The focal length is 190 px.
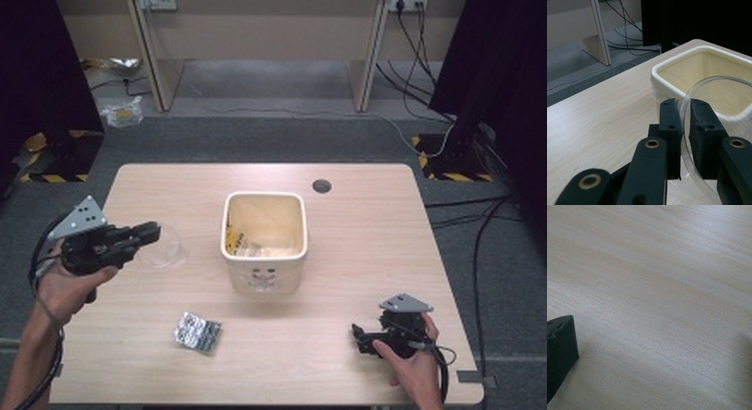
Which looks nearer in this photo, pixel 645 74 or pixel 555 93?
pixel 645 74

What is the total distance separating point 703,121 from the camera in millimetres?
83

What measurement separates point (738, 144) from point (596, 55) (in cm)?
208.8

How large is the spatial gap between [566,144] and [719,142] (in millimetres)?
371

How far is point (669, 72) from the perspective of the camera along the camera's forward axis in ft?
1.060

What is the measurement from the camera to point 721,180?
7.3 cm

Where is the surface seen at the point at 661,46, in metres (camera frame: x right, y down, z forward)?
(0.124, -0.540, 1.787)

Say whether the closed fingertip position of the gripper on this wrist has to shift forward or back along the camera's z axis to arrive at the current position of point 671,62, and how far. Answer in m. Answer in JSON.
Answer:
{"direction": "forward", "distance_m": 0.203}

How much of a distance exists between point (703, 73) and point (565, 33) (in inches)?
58.28

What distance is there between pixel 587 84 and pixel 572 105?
50.95 inches

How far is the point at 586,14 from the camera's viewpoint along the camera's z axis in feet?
5.185

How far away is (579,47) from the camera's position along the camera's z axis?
230.8 centimetres

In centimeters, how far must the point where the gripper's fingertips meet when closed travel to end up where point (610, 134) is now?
30.8

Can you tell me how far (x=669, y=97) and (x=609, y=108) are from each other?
9.21 inches

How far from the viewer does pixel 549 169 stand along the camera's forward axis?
34.8 centimetres

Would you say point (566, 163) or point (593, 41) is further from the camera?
point (593, 41)

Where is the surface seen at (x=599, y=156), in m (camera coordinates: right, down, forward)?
(-0.092, 0.102, 0.359)

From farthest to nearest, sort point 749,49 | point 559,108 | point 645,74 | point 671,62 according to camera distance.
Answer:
point 749,49 → point 645,74 → point 559,108 → point 671,62

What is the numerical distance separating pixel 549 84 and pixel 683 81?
66.39 inches

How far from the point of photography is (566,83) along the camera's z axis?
1.755 metres

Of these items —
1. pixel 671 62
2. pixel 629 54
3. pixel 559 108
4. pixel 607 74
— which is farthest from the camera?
pixel 629 54

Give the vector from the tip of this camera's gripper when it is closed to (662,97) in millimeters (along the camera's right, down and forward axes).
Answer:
(-1, -15, 166)

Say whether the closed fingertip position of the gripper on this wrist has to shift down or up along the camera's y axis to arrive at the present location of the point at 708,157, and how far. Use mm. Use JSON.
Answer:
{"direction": "down", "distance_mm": 17}

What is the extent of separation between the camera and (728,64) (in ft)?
1.096

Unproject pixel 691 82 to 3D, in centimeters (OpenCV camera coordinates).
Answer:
(8.7, -4.2, 37.9)

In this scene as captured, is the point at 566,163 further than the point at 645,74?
No

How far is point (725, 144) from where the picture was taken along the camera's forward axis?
7.0 centimetres
